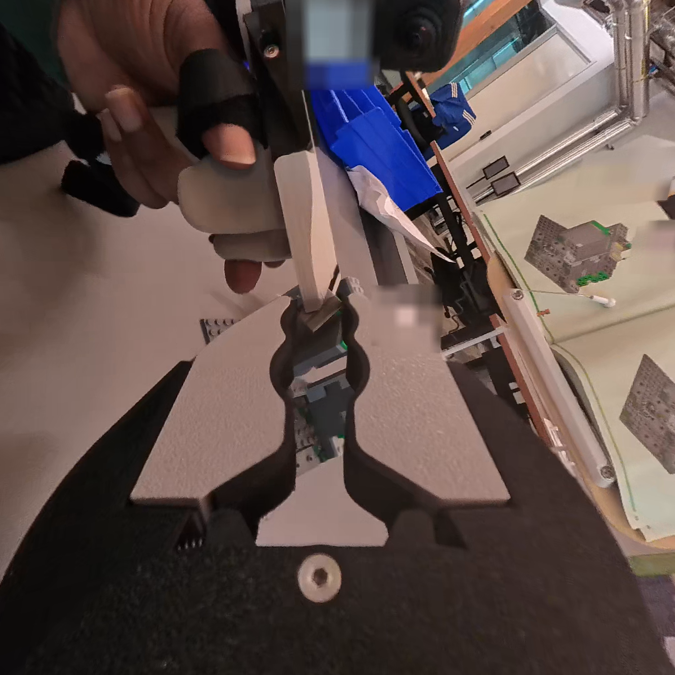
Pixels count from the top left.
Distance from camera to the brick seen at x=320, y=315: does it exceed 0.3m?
nope

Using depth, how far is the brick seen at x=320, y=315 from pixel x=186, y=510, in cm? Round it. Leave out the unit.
9

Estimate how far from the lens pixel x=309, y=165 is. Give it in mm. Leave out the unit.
124

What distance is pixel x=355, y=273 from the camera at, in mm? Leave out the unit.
521

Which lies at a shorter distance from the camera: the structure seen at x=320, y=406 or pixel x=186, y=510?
pixel x=186, y=510

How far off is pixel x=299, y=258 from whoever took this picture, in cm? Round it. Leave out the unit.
13

